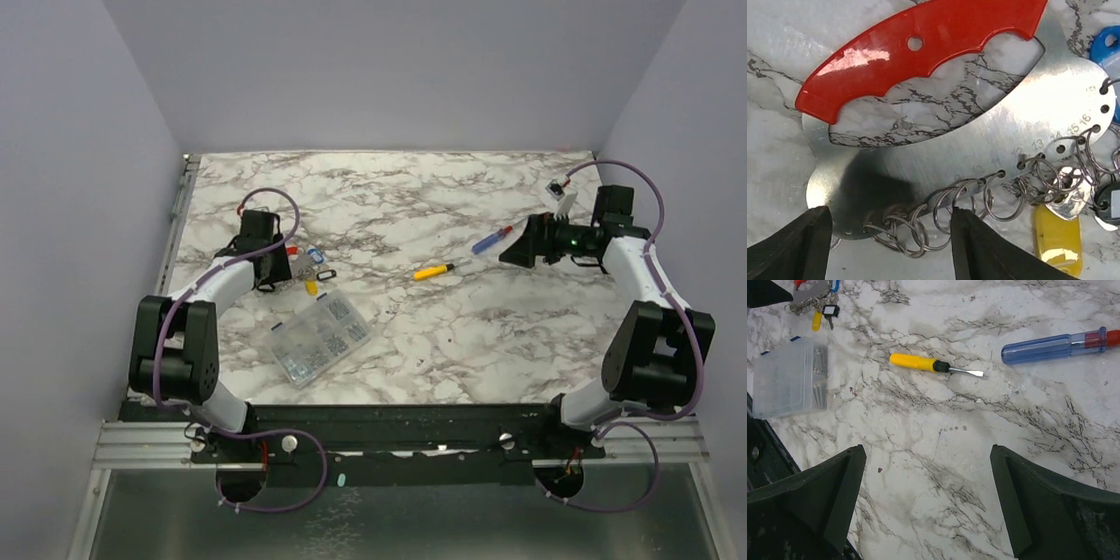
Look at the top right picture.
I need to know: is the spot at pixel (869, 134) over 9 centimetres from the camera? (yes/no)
Yes.

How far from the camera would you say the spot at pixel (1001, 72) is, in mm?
The spot at pixel (1001, 72) sits about 174 millimetres away.

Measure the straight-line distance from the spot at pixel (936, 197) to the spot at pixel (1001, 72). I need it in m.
~0.066 metres

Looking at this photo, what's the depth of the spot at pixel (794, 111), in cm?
I'd say 16.7 centimetres.

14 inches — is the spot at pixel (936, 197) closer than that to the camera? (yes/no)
Yes.

